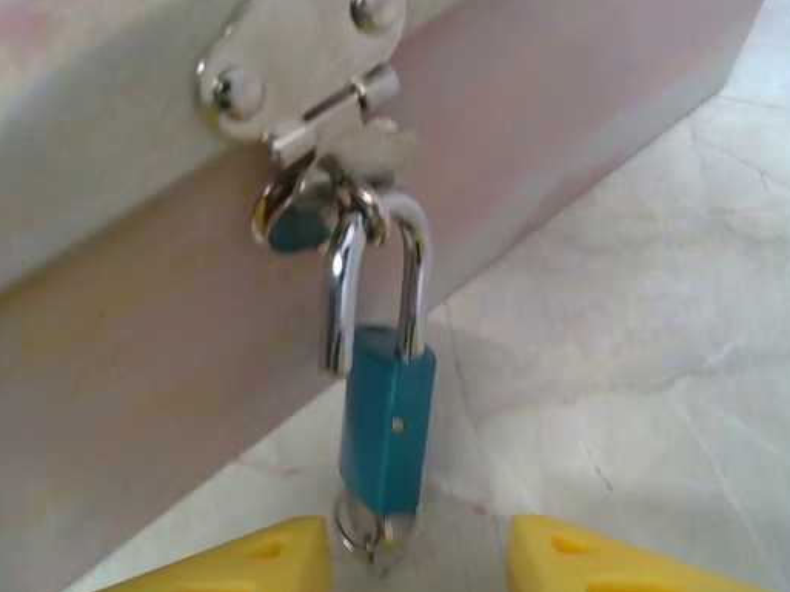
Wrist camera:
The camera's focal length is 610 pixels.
Query: Across and up/down, how far is the silver hasp seen at (302,62) from where the TCP is pointing? I need it in mm. Tell me briefly.
Result: It needs 12 mm to the left and 69 mm up.
Query: how far the pink illustrated rectangular tin seen at (107,366) from gripper fingers
I need it in mm. Tell me briefly.
Result: 52 mm from the fingertips.
